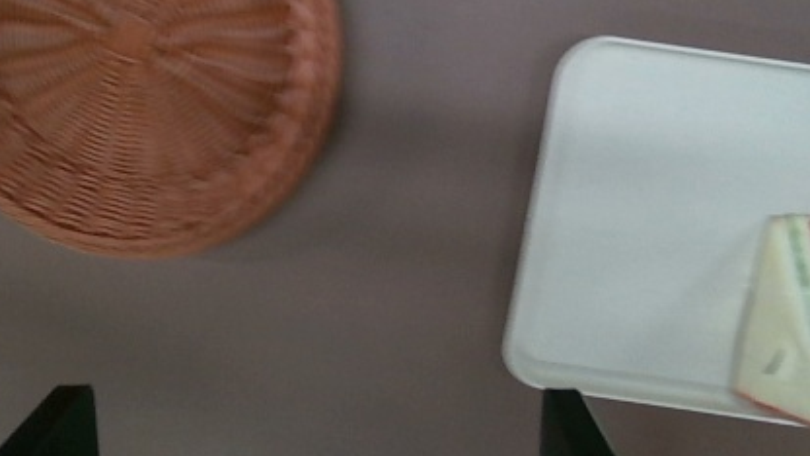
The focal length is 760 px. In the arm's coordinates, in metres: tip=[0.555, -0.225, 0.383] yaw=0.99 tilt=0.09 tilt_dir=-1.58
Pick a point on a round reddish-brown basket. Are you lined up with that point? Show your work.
Round reddish-brown basket: pixel (123, 28)
Spot straight below the gripper: (403, 112)
Error right in the image ≈ -0.192 m
Error up in the image ≈ 0.061 m
Image right, in the arm's axes = (cos(yaw), sin(yaw)) = (cos(0.99), sin(0.99)) = (0.549, 0.836)
Image up, in the arm's axes = (-sin(yaw), cos(yaw)) = (-0.836, 0.549)
Move = error right * image right + error up * image up = -0.192 * (0.549, 0.836) + 0.061 * (-0.836, 0.549) = (-0.156, -0.127) m
New position = tip + move = (0.555, -0.225) + (-0.156, -0.127) = (0.399, -0.352) m
Length of the move = sqrt((-0.156)^2 + (-0.127)^2) = 0.201 m
Lined up (within 0.02 m)? 0.201 >= 0.02, so no
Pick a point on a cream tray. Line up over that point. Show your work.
Cream tray: pixel (668, 184)
Spot straight below the gripper: (403, 112)
Error right in the image ≈ 0.187 m
Error up in the image ≈ -0.050 m
Image right, in the arm's axes = (cos(yaw), sin(yaw)) = (cos(0.99), sin(0.99)) = (0.549, 0.836)
Image up, in the arm's axes = (-sin(yaw), cos(yaw)) = (-0.836, 0.549)
Move = error right * image right + error up * image up = 0.187 * (0.549, 0.836) + (-0.050) * (-0.836, 0.549) = (0.144, 0.129) m
New position = tip + move = (0.555, -0.225) + (0.144, 0.129) = (0.699, -0.096) m
Length of the move = sqrt(0.144^2 + 0.129^2) = 0.193 m
Lined up before the move (within 0.02 m)? 0.193 >= 0.02, so no
